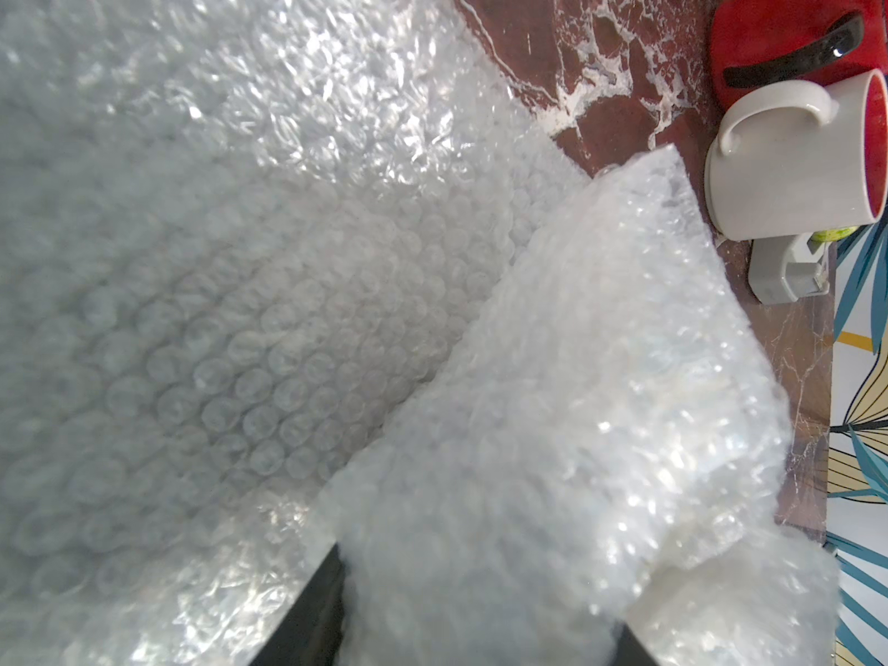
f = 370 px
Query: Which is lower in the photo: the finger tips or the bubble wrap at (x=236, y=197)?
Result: The finger tips are lower in the photo.
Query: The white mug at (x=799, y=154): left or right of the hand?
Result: That's right.
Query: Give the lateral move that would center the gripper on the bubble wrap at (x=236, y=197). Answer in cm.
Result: About 6.1 cm left, I think.
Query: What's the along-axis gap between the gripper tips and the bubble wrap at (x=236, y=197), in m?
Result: 0.050 m forward.
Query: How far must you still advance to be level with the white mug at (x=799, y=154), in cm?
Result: Estimated 18.8 cm.
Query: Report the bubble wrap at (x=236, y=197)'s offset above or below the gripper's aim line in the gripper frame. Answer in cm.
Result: Go 7.2 cm up.
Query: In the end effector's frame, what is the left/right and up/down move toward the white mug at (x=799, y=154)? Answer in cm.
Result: Move 21.7 cm right and 7.6 cm up.
